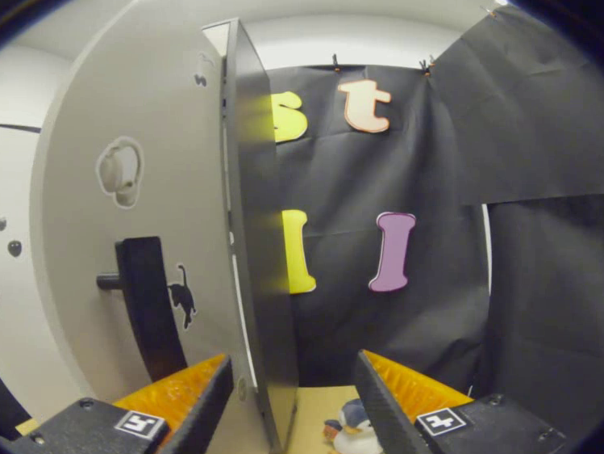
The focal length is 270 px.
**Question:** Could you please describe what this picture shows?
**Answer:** A gripper with two orange-padded fingers is in front of an open pale cabinet door with a black handle and stickers, beside a black backdrop decorated with colourful letters, with a small bird-like toy below.

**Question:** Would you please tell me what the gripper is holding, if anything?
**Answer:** It doesn't appear to be holding anything.

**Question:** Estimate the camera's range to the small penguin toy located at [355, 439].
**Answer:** Estimated at 14.5 in.

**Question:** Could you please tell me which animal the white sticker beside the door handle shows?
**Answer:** The animal sticker beside the handle is black, not white; it looks like a cat.

